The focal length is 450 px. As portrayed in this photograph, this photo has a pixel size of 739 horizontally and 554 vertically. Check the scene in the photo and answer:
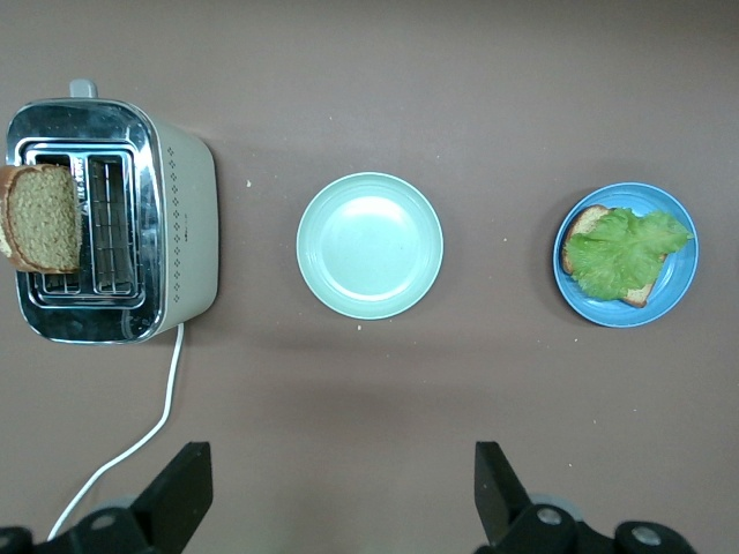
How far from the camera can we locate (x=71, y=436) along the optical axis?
0.665 m

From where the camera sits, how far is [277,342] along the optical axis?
2.124ft

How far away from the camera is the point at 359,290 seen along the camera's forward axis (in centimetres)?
62.9

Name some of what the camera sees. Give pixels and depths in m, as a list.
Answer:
- blue plate [681,283]: 0.607 m
- mint plate [370,245]: 0.622 m

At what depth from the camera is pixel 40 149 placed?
17.32 inches

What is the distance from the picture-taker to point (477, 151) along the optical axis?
2.012 feet

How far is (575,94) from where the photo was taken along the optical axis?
60.3cm

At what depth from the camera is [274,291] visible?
0.638 m

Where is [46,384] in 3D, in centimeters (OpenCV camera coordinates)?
(-48.3, 15.3, 65.6)

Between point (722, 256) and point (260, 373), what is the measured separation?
2.233 ft

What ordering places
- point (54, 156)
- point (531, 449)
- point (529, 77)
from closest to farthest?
point (54, 156) → point (529, 77) → point (531, 449)

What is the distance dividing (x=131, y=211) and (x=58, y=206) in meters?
0.074

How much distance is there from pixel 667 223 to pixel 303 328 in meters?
0.515

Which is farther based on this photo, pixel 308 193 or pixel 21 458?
pixel 21 458

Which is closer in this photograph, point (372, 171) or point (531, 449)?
point (372, 171)

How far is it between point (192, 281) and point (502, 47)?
504mm

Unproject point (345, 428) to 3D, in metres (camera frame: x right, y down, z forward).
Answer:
(-0.041, 0.218, 0.662)

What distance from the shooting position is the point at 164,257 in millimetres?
460
